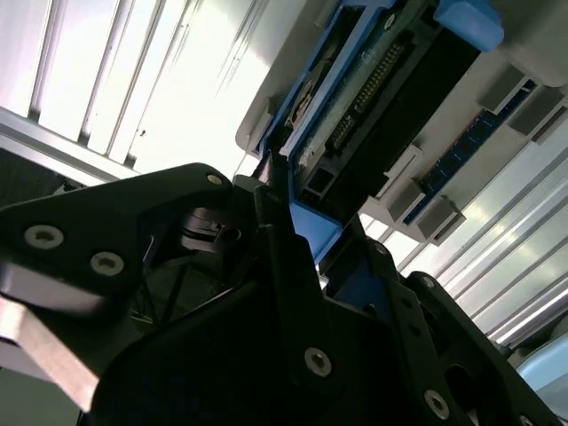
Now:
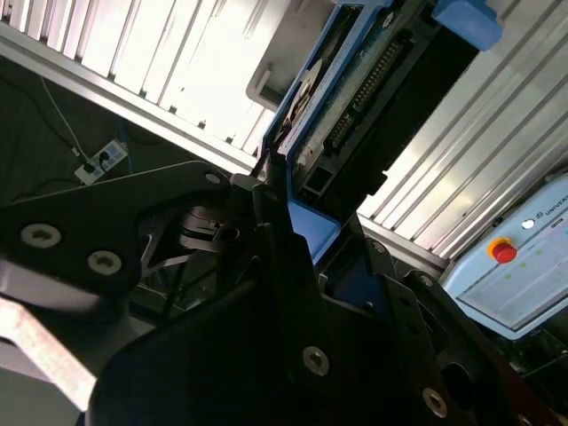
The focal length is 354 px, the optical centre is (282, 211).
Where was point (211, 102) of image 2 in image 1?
[185, 152]
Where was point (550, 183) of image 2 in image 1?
out of view
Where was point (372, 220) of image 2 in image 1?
hidden
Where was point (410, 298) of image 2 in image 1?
on the gripper
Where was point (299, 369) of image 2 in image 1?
on the gripper
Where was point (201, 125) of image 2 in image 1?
hidden
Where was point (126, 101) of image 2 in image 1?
[60, 150]
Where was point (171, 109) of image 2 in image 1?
[128, 160]
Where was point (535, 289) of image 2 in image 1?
out of view
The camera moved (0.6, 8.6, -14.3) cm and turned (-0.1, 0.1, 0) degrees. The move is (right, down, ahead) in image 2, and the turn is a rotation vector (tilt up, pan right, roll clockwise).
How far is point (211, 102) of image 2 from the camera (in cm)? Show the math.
In image 1: (185, 152)
Lens distortion: small
Without the rotation = (185, 152) rotated by (0.1, -0.1, 0) degrees = (184, 151)
Disparity in y = 151 - 102 = 49 px
Pixels from centre = 151 - 211 = -60 px
Depth = (focal length * move down - pixels from centre * move ahead) / disparity = (354 * 8.6 - (-60) * (-14.3)) / 49 = (3044.4 - 858) / 49 = 2186.4 / 49 = 44.6 cm
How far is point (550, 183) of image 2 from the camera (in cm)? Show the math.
In image 1: out of view, so can't triangulate
Estimated depth: about 46.5 cm
